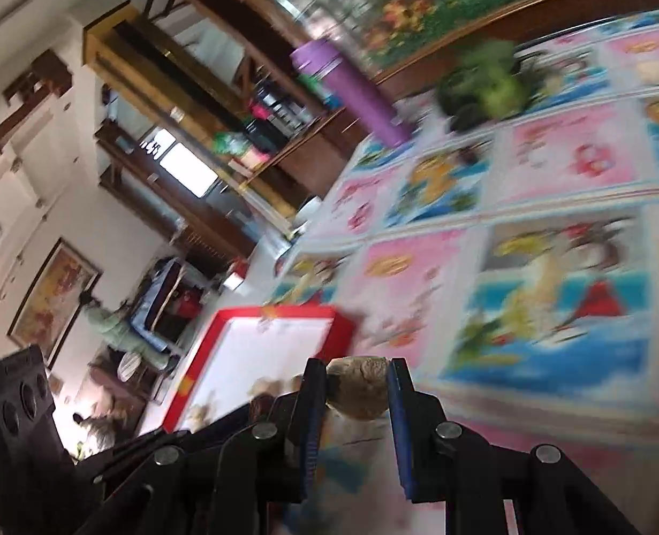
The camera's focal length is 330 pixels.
Question: Which is the more distant of the spot at pixel <260, 84> and the spot at pixel <89, 210>? Answer in a sentence.
Answer: Out of the spot at pixel <260, 84> and the spot at pixel <89, 210>, the one further from the camera is the spot at pixel <89, 210>.

Question: the spot at pixel <543, 98> or the spot at pixel <168, 308> nearer to camera
Answer in a sentence.
Answer: Between the spot at pixel <543, 98> and the spot at pixel <168, 308>, the one more in the foreground is the spot at pixel <543, 98>.

Question: Guess how far the spot at pixel <127, 185> is from the lens. Answer in a sentence.
Answer: The z-distance from the camera to the spot at pixel <127, 185> is 4.17 m.

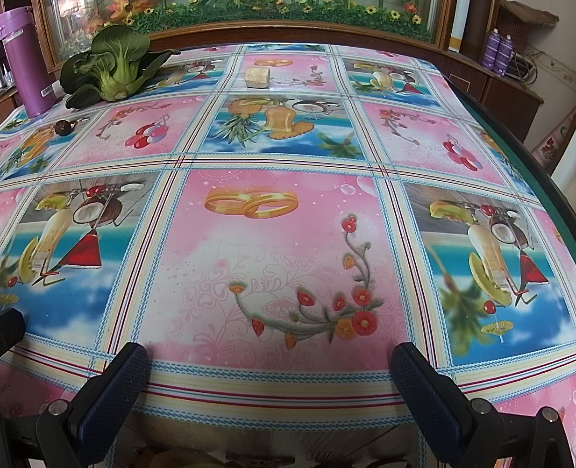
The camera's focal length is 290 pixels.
Question: Which is the more distant of the spot at pixel <414, 274> and the spot at pixel <114, 322>? Answer in a sentence.
Answer: Out of the spot at pixel <414, 274> and the spot at pixel <114, 322>, the one further from the camera is the spot at pixel <414, 274>.

Question: the spot at pixel <153, 355> or the spot at pixel <416, 461> nearer to camera
Answer in a sentence.
Answer: Between the spot at pixel <153, 355> and the spot at pixel <416, 461>, the one more in the foreground is the spot at pixel <416, 461>.

Question: Guess how far the spot at pixel <40, 177> is from the lens. Answer in a sentence.
Answer: The z-distance from the camera to the spot at pixel <40, 177> is 0.19 m.

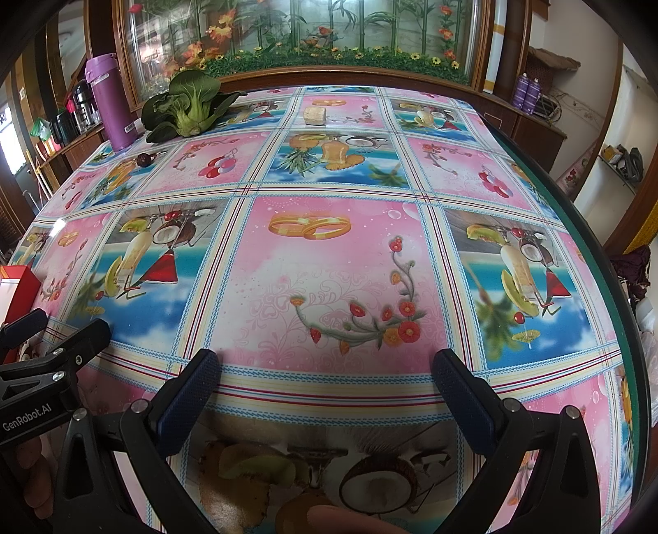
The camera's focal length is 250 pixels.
Question: Which is the more distant of the spot at pixel <520, 294> and the spot at pixel <490, 206>? Answer in a sentence.
Answer: Out of the spot at pixel <520, 294> and the spot at pixel <490, 206>, the one further from the camera is the spot at pixel <490, 206>.

Question: the spot at pixel <327, 428> or the spot at pixel <496, 336> nearer to camera
Answer in a sentence.
Answer: Between the spot at pixel <327, 428> and the spot at pixel <496, 336>, the one more in the foreground is the spot at pixel <327, 428>.

Question: Guess how far the spot at pixel <224, 331> is from the lens. Answer in a sentence.
Answer: The z-distance from the camera to the spot at pixel <224, 331> is 0.12 m.

